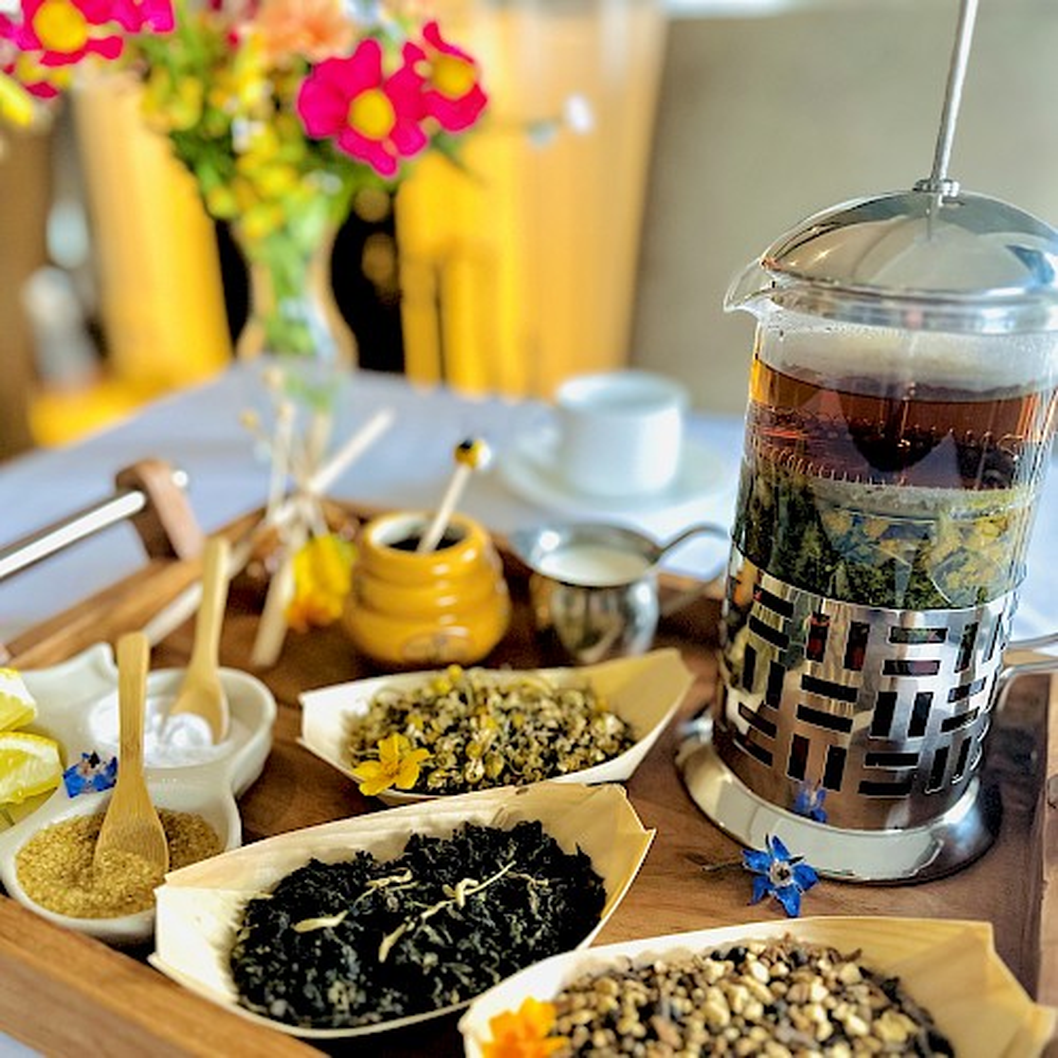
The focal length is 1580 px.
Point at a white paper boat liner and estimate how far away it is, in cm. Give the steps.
Position in the image: (379, 834)
Endpoints: (155, 936), (633, 809)
Apparent span = sqrt((633 - 155)**2 + (936 - 809)**2) = 495 px
Physical span ~ 14.9 cm
Distance from the camera = focal length * physical span / apparent span = 1580 * 14.9 / 495 = 47.6 cm
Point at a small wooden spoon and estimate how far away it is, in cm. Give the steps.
Position in the image: (132, 783)
Endpoints: (130, 633), (134, 853)
Apparent span = sqrt((134 - 130)**2 + (853 - 633)**2) = 220 px
Physical span ~ 6.9 cm
Distance from the camera = focal length * physical span / apparent span = 1580 * 6.9 / 220 = 49.6 cm
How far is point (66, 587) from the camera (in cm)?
65.6
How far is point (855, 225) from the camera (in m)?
0.461
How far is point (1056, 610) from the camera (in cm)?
64.0
